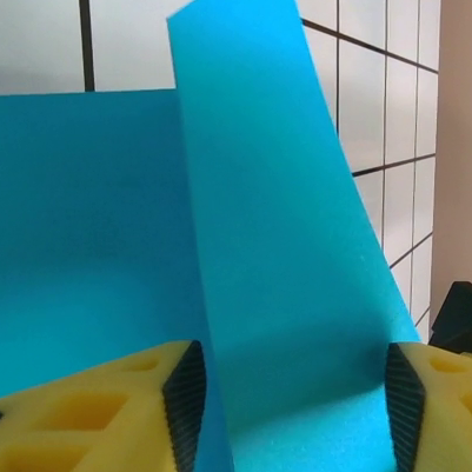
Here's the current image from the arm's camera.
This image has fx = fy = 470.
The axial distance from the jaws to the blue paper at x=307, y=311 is 0.6 centimeters.
